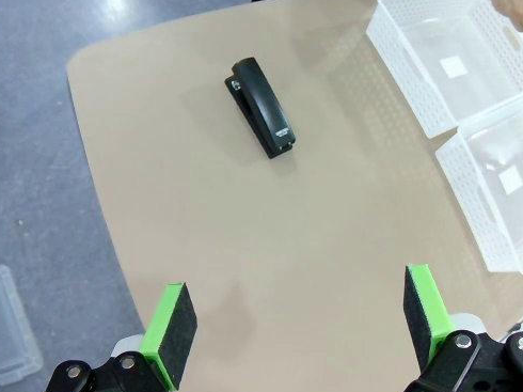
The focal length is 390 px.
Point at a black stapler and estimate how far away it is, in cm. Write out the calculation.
Location: (260, 107)
Opposite edges: (235, 63), (286, 150)
Size in pixels = sqrt((286 - 235)^2 + (150 - 63)^2) = 101 px
True size ≈ 11.9 cm
Distance = focal length * true size / size in pixels = 390 * 11.9 / 101 = 46.0 cm
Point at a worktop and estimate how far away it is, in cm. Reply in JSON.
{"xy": [238, 234], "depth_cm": 43.5}
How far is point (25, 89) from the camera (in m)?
1.386
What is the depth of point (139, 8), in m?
1.580
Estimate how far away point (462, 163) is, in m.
0.461
